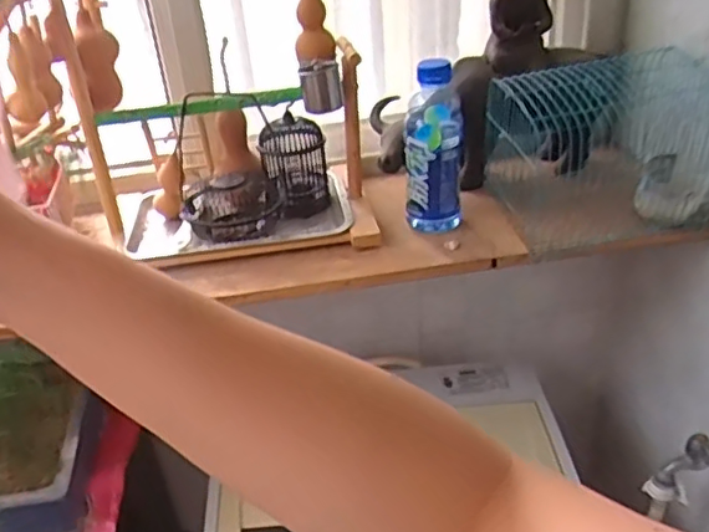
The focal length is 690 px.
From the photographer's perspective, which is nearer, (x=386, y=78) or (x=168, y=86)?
(x=168, y=86)

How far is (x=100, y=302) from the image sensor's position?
24.3 centimetres

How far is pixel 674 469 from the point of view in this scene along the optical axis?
903mm

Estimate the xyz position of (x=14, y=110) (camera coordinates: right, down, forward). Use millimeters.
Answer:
(-343, -158, 688)

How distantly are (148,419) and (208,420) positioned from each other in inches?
0.99

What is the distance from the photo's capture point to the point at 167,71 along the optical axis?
0.950 m

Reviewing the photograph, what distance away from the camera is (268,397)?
0.272 metres

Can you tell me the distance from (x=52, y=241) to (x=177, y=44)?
747 mm

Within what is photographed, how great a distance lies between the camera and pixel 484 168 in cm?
95.5

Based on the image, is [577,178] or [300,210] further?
[577,178]

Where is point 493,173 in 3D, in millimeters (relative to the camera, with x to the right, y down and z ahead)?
(188, -126, 966)

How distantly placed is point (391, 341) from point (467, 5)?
65.3cm

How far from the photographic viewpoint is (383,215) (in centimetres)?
96.8

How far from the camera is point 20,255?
22.6cm

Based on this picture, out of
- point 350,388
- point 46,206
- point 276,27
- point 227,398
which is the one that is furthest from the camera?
point 276,27

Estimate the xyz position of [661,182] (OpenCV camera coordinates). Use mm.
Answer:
(356, -97, 839)

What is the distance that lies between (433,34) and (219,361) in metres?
0.926

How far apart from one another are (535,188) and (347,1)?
1.379ft

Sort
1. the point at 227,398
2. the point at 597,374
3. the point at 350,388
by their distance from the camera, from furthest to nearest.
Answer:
the point at 597,374 → the point at 350,388 → the point at 227,398

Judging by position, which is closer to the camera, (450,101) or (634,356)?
(450,101)

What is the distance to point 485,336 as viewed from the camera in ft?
4.082

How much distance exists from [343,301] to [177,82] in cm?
38.9

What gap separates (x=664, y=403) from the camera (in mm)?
997
